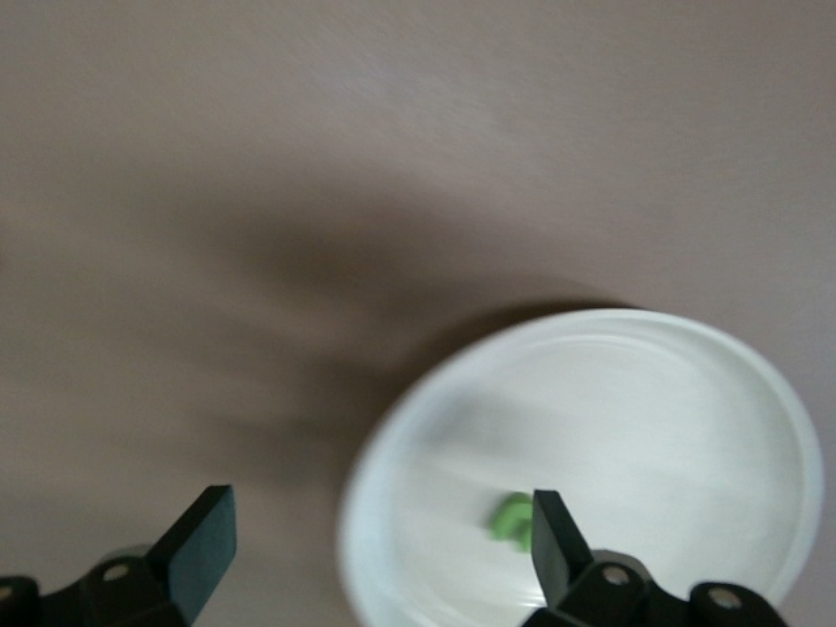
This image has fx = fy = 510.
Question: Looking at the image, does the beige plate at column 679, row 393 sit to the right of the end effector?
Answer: yes

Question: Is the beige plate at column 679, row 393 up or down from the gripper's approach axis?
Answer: up

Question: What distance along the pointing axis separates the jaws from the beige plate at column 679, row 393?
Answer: 5.3 cm

